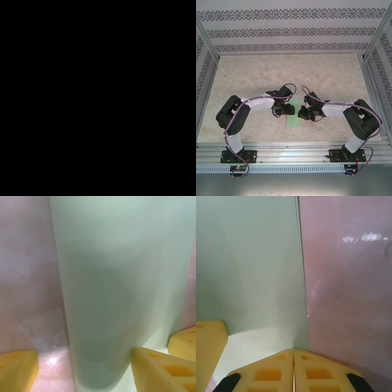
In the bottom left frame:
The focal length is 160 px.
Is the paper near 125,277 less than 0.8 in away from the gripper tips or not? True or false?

false

